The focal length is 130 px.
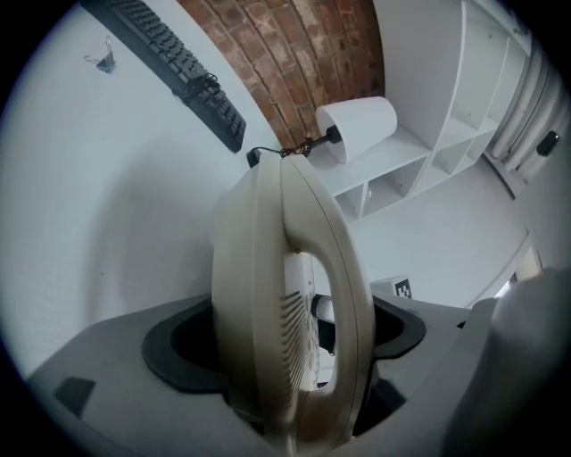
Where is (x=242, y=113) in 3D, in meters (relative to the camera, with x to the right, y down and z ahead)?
(-0.118, -0.289, 0.271)

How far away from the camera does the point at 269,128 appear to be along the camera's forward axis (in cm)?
35.9

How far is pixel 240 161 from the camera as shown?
0.257 m

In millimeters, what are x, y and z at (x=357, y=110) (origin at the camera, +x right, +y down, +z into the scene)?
(151, -259, 221)

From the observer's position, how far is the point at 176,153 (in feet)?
0.385

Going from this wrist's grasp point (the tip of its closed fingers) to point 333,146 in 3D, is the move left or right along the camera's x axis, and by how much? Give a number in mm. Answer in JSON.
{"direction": "right", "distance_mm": 125}

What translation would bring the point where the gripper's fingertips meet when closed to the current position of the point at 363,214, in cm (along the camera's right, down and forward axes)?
(32.5, -11.2, 44.5)

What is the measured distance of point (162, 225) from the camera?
0.305ft

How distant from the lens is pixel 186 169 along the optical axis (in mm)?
130

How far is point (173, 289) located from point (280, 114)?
20.98 inches

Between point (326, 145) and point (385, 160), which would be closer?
point (385, 160)

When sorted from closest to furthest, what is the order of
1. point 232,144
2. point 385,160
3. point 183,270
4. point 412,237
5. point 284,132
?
point 183,270 → point 232,144 → point 385,160 → point 284,132 → point 412,237

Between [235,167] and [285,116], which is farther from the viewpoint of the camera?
[285,116]

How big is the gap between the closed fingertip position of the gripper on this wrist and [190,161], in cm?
19.2

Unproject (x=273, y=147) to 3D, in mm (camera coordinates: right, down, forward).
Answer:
(-49, -260, 398)

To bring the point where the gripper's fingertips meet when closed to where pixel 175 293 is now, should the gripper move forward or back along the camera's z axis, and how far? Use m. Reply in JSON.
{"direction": "back", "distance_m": 0.023}

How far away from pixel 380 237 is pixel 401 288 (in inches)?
22.98

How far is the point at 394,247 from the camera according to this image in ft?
2.000

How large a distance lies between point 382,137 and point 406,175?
0.900 feet

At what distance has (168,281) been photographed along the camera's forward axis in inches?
3.34

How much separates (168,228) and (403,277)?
0.323 metres

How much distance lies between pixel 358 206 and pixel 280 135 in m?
0.400

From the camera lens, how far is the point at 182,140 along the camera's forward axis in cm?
12.8

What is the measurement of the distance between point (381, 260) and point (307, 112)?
0.756m

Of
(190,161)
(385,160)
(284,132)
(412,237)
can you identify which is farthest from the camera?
(412,237)

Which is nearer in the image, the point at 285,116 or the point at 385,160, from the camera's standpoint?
the point at 385,160

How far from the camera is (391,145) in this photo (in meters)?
0.317
